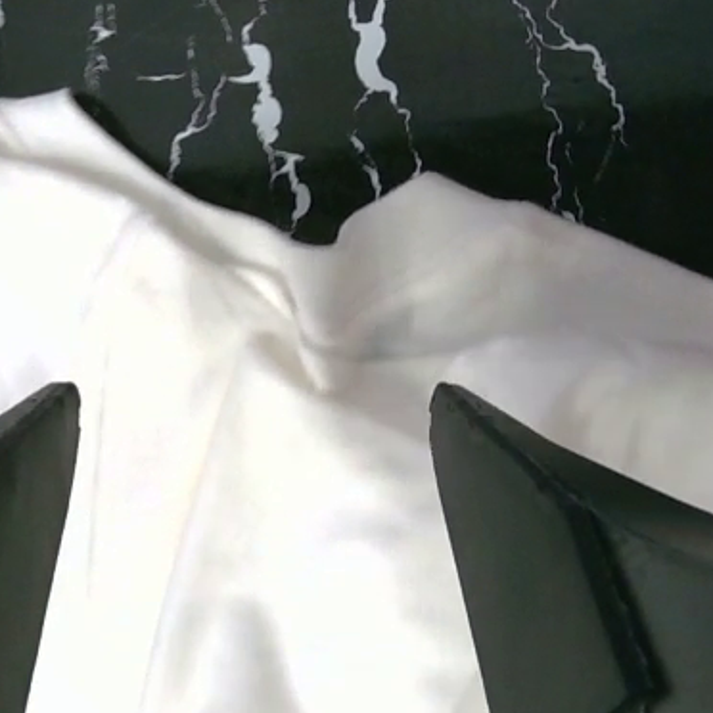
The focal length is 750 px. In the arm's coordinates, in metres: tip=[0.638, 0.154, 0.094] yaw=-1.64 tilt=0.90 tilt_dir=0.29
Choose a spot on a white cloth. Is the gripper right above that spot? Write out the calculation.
White cloth: pixel (259, 593)
Going straight down, the gripper lands at: (333, 368)
Offset right in the image ≈ -0.025 m
Offset up in the image ≈ -0.068 m
Image right, in the arm's axes = (cos(yaw), sin(yaw)) = (cos(-1.64), sin(-1.64)) = (-0.069, -0.998)
Image up, in the arm's axes = (-sin(yaw), cos(yaw)) = (0.998, -0.069)
Move = offset right × image right + offset up × image up = -0.025 × (-0.069, -0.998) + (-0.068) × (0.998, -0.069) = (-0.066, 0.030) m
Target = tip + move = (0.638, 0.154) + (-0.066, 0.030) = (0.572, 0.184) m
Distance to move = √((-0.066)² + 0.030²) = 0.072 m
Lined up (within 0.02 m)? 0.072 ≥ 0.02, so no
